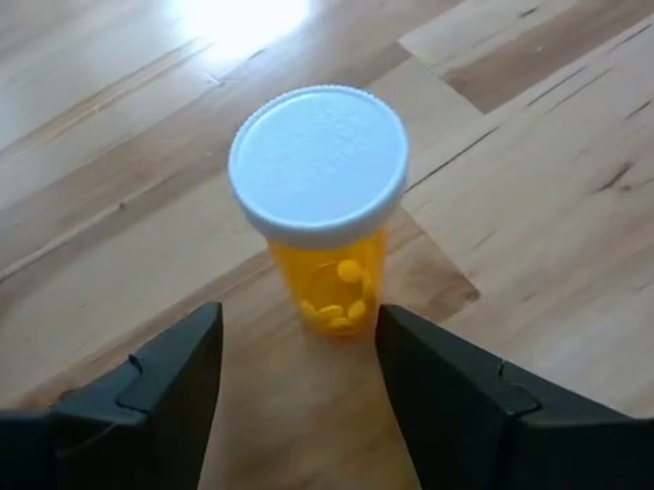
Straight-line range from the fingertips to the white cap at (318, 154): 5.5 cm.
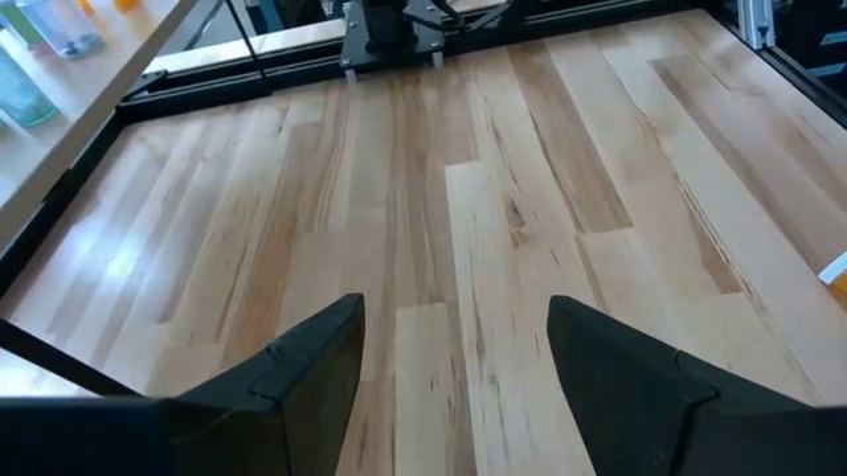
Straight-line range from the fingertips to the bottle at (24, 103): 30.4 cm.
